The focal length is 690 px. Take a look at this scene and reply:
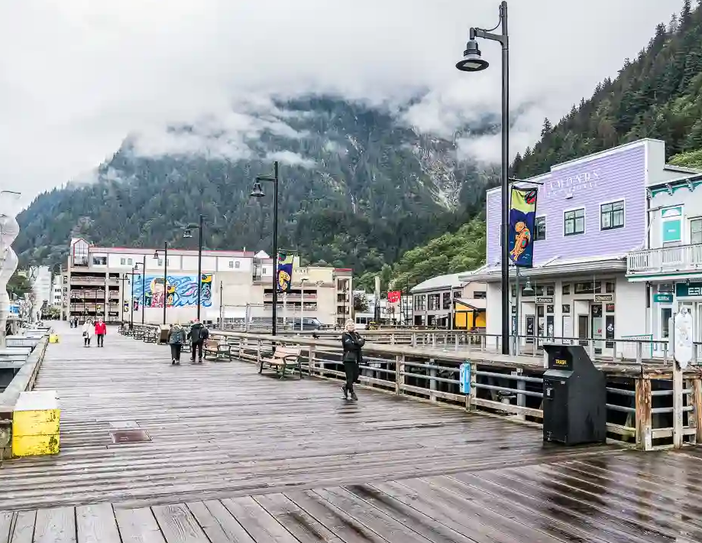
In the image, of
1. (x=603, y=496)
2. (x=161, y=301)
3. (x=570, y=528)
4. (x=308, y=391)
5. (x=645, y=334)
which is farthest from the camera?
(x=161, y=301)

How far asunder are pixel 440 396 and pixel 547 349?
178 inches

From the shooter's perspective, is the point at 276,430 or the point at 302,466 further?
the point at 276,430

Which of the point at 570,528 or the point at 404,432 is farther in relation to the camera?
the point at 404,432

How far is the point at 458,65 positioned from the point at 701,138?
205 ft

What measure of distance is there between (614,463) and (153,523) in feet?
15.4

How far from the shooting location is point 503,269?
13611 mm

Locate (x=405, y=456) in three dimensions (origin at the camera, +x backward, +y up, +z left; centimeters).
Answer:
(-770, -208, -62)

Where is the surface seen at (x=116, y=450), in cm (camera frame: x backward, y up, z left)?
(-813, -208, 273)

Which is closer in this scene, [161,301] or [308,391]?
[308,391]

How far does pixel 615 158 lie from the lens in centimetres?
3016

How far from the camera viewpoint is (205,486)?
636cm

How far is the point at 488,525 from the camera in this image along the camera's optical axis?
5041 mm

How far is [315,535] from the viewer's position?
4.81 meters

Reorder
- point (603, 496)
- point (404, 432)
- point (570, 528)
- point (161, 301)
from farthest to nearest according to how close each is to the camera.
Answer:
point (161, 301) > point (404, 432) > point (603, 496) > point (570, 528)

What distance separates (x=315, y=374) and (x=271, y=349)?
634 centimetres

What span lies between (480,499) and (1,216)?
15.5 metres

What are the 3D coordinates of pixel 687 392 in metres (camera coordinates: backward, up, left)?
(-8.48, -1.52, -4.23)

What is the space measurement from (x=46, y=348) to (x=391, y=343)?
15.9 m

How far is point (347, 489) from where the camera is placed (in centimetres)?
618

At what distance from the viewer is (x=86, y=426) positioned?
392 inches

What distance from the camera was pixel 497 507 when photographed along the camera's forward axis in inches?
218

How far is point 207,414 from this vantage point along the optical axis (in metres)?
11.4
